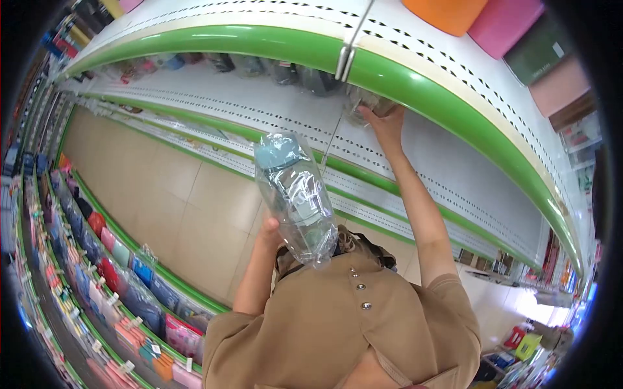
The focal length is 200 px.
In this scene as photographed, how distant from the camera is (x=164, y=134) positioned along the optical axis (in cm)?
129.8

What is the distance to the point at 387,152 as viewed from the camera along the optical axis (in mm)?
360

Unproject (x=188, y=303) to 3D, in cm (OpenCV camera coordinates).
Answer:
(-84.0, 79.6, 112.4)

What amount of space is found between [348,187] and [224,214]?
1247 mm

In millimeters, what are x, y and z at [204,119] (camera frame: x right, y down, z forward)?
(-274, -211, 478)

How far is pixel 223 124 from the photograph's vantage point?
460 mm

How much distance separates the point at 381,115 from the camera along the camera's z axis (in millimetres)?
337

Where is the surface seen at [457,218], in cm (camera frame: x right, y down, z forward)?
(40.1, 6.0, 40.2)

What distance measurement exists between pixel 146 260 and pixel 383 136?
180.4 centimetres

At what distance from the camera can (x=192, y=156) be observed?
53.00 inches

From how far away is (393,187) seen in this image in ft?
1.405

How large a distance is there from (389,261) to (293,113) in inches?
18.26

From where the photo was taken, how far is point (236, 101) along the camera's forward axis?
0.458 metres

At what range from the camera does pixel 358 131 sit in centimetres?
43.9

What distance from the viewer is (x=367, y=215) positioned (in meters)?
1.179
